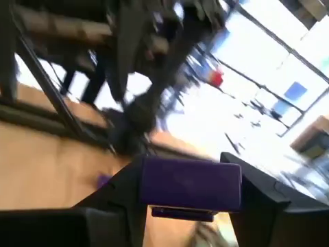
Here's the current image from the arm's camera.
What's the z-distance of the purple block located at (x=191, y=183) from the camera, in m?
About 0.073 meters.
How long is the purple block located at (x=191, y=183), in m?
About 0.033 meters.
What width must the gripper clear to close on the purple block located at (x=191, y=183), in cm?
About 1.6 centimeters.
